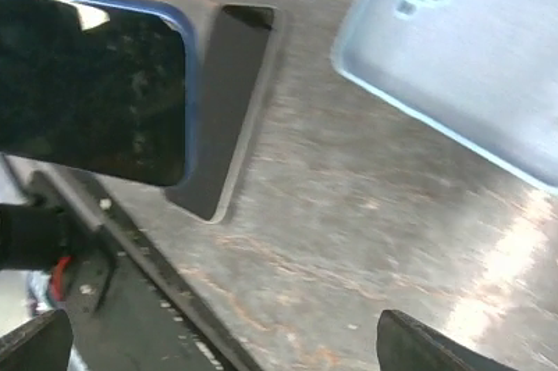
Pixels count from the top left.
[request] To bring the blue phone within the gripper's grasp, should the gripper travel toward the camera image's left side?
[reply] yes
[request] After a vertical flip of this frame, where would the blue phone appear: left or right?
[reply] left
